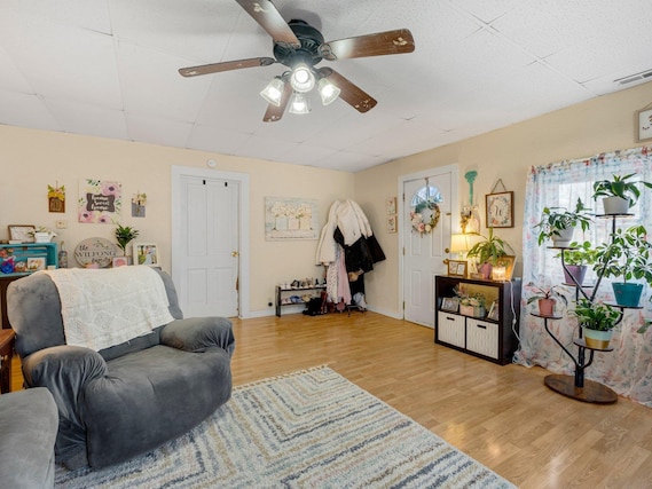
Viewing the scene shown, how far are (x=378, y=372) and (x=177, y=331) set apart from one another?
1.65 metres

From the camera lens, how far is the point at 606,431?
1.86 meters

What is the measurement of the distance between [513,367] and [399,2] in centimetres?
296

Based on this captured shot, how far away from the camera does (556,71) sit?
2125mm

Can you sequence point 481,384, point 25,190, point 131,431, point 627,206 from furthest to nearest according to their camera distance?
point 25,190
point 481,384
point 627,206
point 131,431

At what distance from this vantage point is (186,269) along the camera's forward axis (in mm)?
4193

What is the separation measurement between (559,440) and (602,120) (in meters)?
2.41

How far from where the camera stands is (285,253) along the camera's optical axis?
484cm

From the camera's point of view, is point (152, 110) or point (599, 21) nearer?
point (599, 21)

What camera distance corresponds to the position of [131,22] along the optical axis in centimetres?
168

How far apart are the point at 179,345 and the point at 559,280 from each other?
313 cm

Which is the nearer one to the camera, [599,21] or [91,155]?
[599,21]

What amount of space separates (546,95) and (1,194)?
201 inches

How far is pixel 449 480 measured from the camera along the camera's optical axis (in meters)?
1.50

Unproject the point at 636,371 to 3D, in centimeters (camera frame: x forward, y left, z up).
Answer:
(225, -226, -92)

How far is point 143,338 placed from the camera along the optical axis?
2.11 meters

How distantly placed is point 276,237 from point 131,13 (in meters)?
3.32

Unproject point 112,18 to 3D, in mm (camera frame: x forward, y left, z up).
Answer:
(1655, 1112, 1179)

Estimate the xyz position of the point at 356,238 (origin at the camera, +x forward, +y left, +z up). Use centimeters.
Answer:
(482, -48, 9)

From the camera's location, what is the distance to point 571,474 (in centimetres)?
152

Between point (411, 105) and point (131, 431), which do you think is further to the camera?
point (411, 105)

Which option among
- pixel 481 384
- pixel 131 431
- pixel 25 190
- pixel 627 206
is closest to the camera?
pixel 131 431

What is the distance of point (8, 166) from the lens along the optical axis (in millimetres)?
3229
